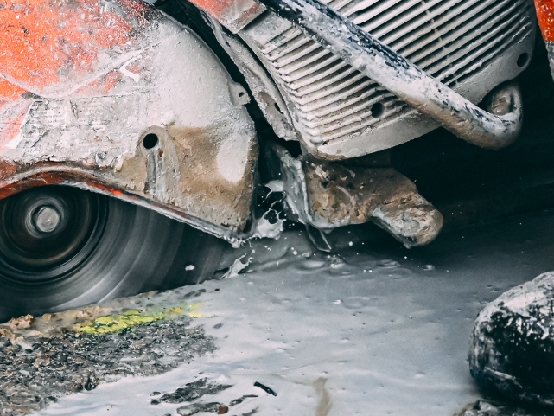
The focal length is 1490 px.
How long is the yellow paint marking on pavement near x=132, y=320, measured along its longest visible side? Round it. Say it as you would aloud. Answer: ten centimetres
Distance of the blade guard near x=41, y=118 relative to the air vent grille near x=416, y=23? Round it. Say it as you would aloud. Answer: thirty centimetres
How far from the camera would you say the air vent grille near x=416, y=23 is? Round it. Say it as you would aloud. Answer: one hundred sixteen centimetres
